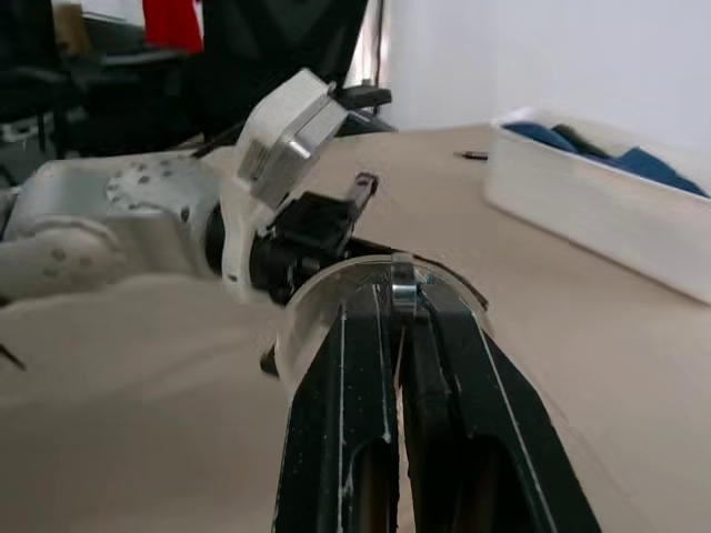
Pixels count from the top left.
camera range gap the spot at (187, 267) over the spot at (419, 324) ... 0.162 m
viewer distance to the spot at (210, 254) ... 0.229 m
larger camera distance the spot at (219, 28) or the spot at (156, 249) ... the spot at (219, 28)
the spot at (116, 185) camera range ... 0.225 m
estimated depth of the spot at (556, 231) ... 0.421 m
